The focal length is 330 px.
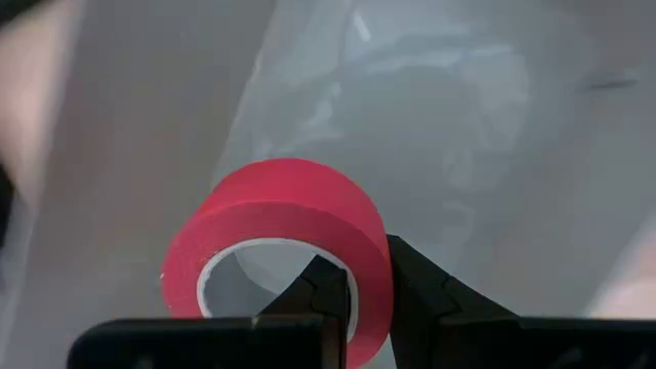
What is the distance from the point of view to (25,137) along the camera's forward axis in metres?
0.161

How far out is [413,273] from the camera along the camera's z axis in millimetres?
77

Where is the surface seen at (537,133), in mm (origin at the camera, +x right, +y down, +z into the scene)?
(82, -22, 130)

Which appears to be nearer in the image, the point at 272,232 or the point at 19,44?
the point at 272,232

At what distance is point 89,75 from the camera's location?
0.496 feet

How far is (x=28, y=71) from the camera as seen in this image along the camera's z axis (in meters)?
0.154

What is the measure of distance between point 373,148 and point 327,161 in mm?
21

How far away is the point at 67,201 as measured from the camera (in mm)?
165

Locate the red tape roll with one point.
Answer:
[279, 243]

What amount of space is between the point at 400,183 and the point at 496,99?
0.050 m

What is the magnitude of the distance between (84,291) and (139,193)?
2.66 inches

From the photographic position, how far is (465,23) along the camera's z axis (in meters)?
0.126

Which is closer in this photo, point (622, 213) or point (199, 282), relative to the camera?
point (199, 282)

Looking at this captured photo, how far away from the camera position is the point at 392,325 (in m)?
0.087

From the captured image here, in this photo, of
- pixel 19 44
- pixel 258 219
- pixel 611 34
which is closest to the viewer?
pixel 258 219

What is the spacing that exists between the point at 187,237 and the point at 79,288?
146 mm

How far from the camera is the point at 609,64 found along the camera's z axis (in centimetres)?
12.4

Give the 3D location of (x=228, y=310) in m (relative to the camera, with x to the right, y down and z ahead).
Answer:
(-0.030, 0.036, 0.098)
